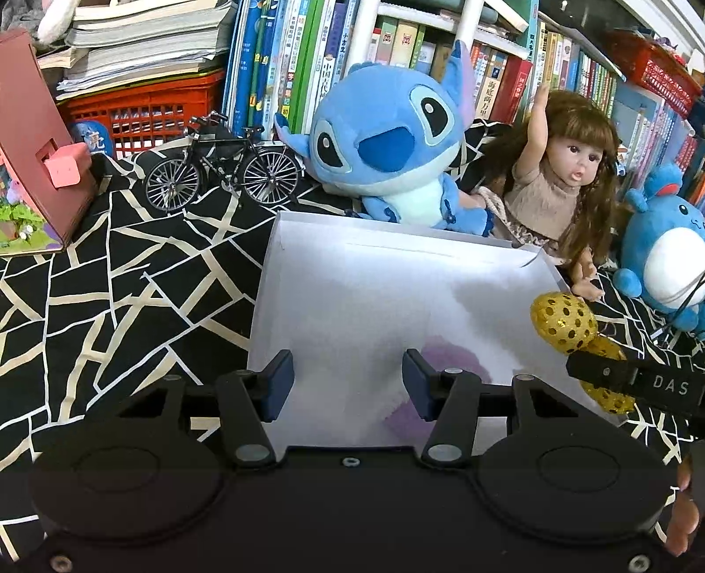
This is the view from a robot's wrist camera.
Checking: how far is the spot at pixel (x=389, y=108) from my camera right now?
Its depth is about 23.5 cm.
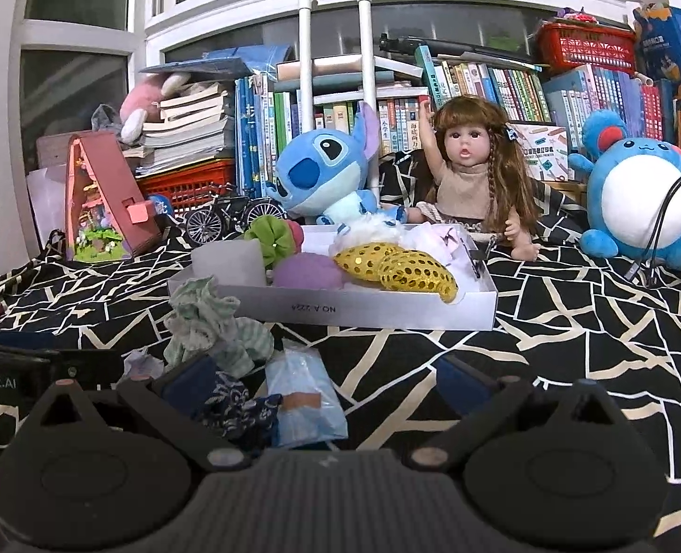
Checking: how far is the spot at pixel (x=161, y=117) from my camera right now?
Its depth is about 59.7 cm.
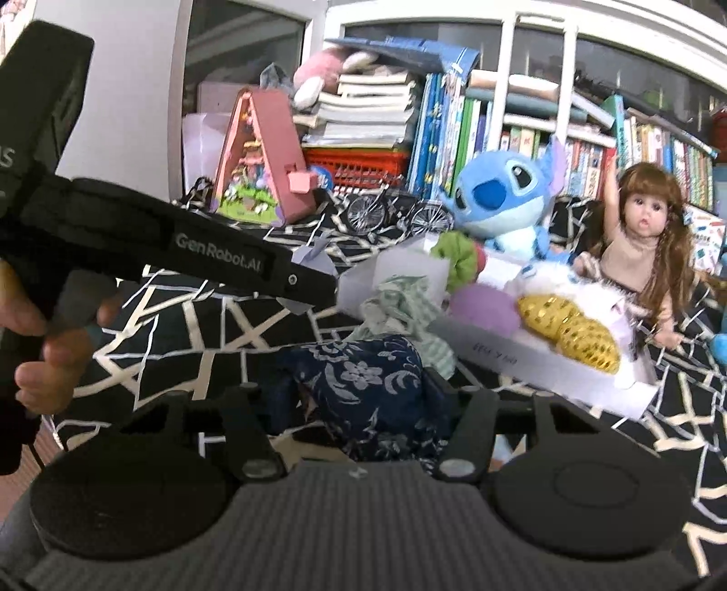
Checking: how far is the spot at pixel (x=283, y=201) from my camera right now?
Its depth is about 54.6 cm.
